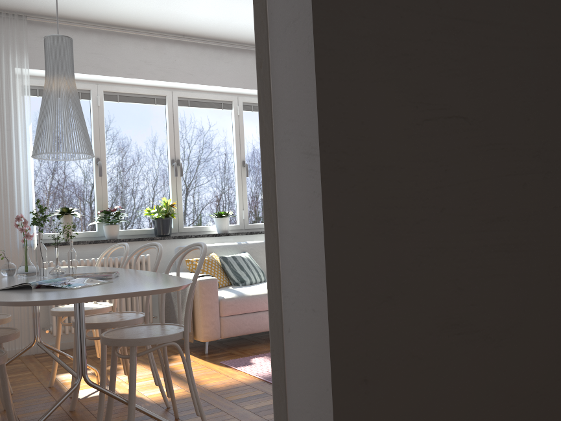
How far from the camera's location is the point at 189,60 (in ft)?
18.9

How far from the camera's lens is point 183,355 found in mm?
2615

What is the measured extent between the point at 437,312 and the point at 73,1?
475cm

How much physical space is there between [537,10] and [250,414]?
2555mm

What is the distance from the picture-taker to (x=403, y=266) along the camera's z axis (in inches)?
29.7

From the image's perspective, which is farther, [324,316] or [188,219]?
[188,219]

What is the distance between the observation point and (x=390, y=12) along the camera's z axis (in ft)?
2.50

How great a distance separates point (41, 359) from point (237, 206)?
8.23ft

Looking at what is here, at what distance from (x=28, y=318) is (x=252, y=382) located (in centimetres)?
224

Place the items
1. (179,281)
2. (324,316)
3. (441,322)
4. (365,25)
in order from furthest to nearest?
(179,281) > (441,322) > (365,25) > (324,316)

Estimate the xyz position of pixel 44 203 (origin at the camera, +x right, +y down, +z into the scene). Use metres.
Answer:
(-2.15, -0.06, 5.19)

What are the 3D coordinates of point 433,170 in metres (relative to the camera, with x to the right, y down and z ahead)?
(0.21, -0.06, 0.79)

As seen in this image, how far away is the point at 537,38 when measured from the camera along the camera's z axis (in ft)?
3.06

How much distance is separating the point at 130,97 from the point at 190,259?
71.7 inches

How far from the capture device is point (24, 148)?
4.81 m

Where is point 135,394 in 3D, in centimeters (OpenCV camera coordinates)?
(-64, 81, 250)

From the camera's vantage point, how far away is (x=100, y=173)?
5.36 metres

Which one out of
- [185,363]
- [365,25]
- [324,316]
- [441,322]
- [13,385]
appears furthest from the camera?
[13,385]

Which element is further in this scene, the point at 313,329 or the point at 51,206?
the point at 51,206

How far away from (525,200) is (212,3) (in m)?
4.49

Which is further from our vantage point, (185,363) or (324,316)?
(185,363)

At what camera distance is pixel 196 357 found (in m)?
4.41

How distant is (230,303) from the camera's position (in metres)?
4.59
